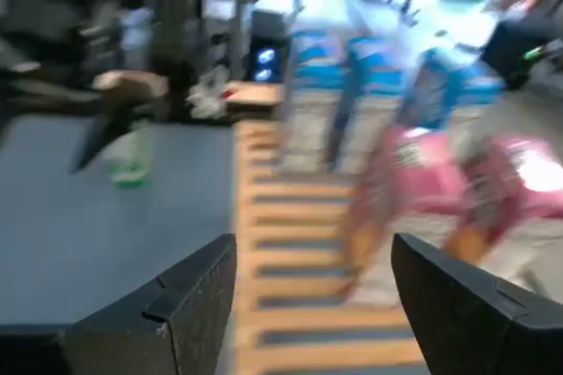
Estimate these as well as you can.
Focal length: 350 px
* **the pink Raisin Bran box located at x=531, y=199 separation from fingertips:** 16 cm
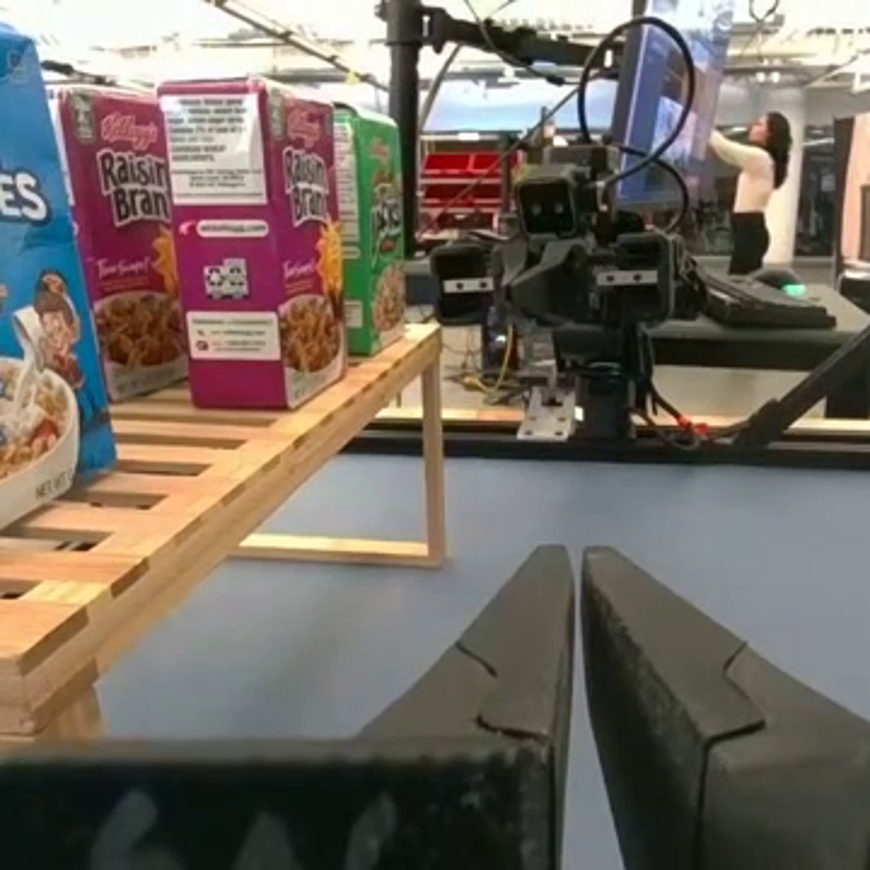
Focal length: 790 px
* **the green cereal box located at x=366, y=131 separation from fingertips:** 34 cm
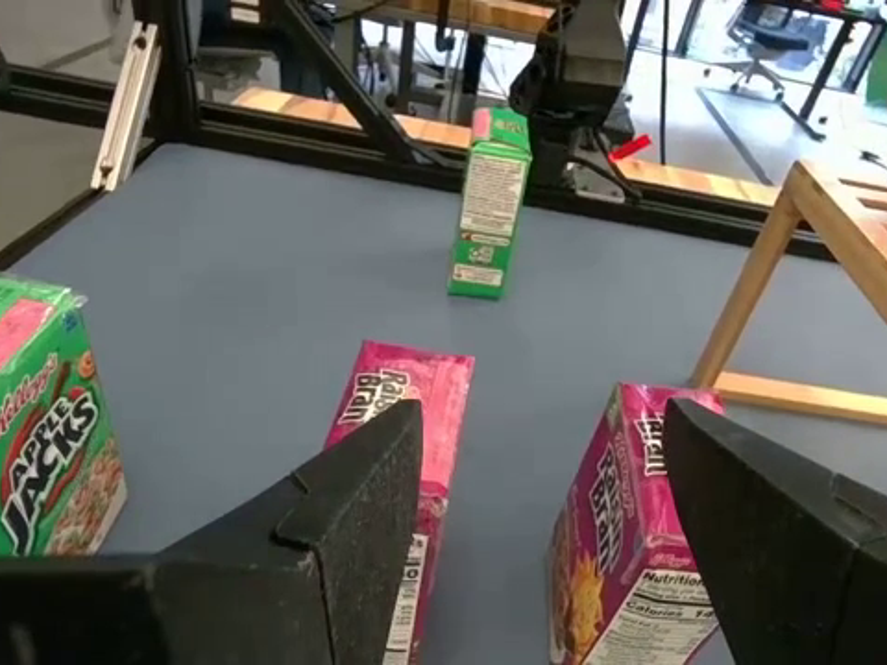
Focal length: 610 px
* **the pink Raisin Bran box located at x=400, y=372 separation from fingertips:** 11 cm
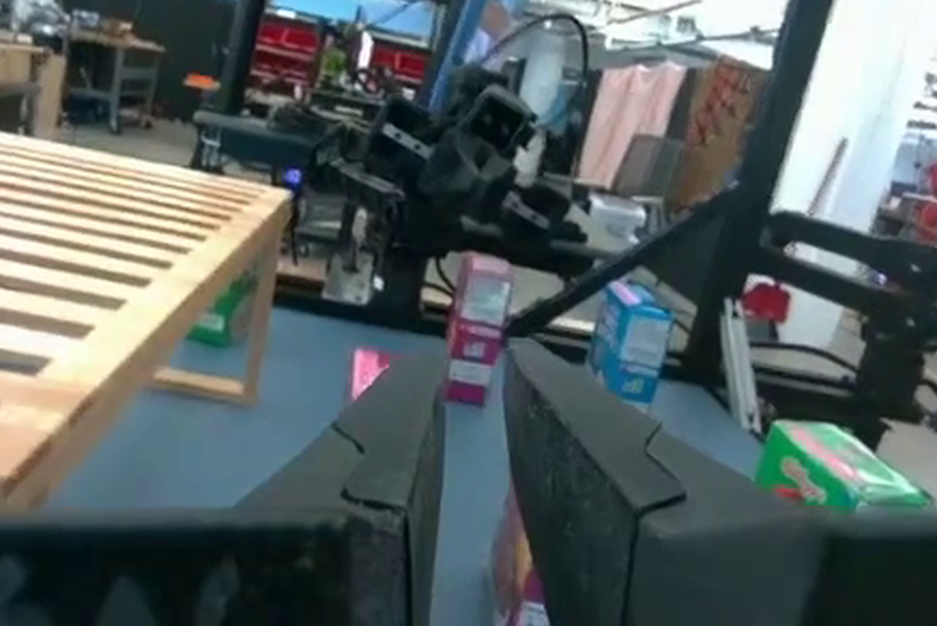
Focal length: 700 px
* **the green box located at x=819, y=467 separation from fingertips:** 33 cm
